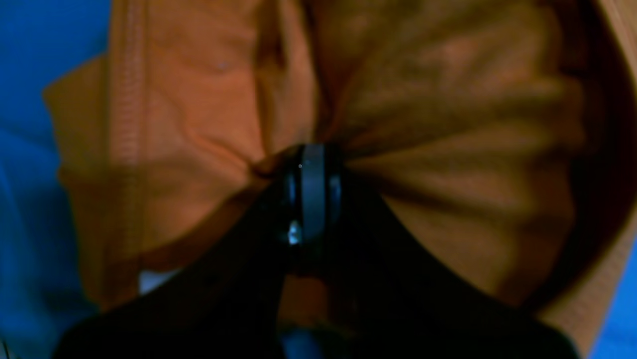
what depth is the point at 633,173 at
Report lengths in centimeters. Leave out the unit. 10.4
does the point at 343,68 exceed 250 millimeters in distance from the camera Nope.
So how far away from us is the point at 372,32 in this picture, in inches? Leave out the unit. 4.5
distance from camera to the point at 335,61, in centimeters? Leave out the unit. 12.0
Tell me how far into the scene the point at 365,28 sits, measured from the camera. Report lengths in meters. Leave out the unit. 0.115
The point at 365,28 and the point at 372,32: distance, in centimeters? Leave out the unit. 0.4
